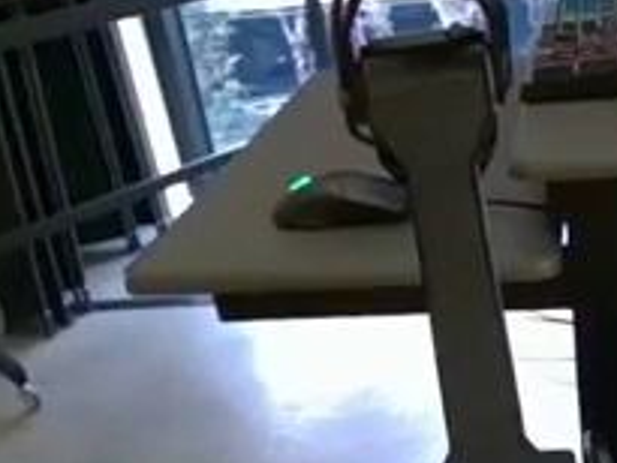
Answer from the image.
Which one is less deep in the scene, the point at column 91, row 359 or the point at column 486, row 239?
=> point at column 486, row 239
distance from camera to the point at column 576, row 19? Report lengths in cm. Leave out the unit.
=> 93.6
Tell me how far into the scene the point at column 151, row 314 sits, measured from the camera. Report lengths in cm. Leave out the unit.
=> 282.9
